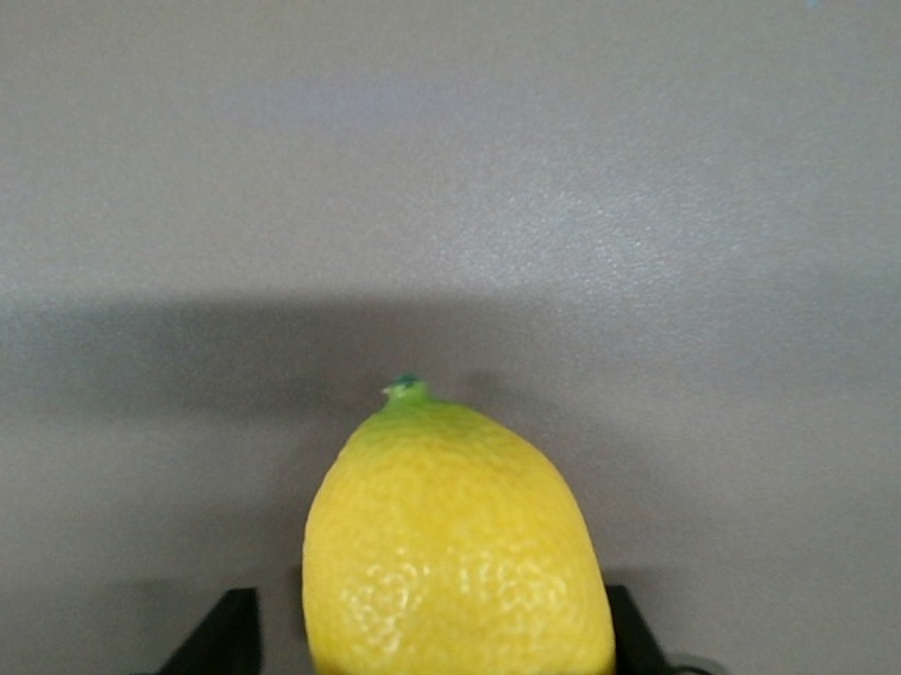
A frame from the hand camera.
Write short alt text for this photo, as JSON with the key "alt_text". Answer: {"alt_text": "A yellow lemon with a green tip on a plain grey surface, with black gripper parts at the bottom edge"}
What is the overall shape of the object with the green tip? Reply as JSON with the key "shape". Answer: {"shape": "oval"}
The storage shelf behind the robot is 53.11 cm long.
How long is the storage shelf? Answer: 53.11 cm long
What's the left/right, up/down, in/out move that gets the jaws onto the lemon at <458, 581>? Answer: Right by 8 mm; up by 30 mm; back by 54 mm
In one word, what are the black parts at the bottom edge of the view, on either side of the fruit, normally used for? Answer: Gripping
